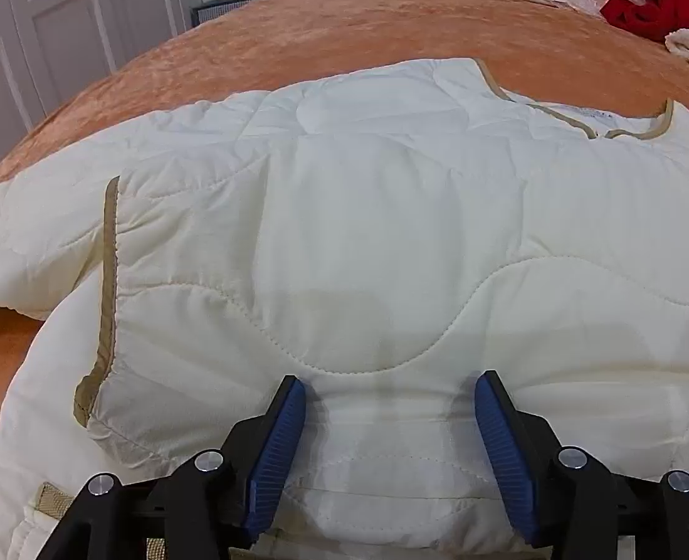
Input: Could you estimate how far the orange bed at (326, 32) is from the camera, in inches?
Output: 18.5 in
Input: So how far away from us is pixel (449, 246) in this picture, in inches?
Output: 5.3 in
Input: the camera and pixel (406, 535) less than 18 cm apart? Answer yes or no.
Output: Yes
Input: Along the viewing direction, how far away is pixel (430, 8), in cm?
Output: 60.5 cm
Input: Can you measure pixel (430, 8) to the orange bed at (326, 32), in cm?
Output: 28.9 cm
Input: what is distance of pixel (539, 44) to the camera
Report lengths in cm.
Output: 41.6 cm
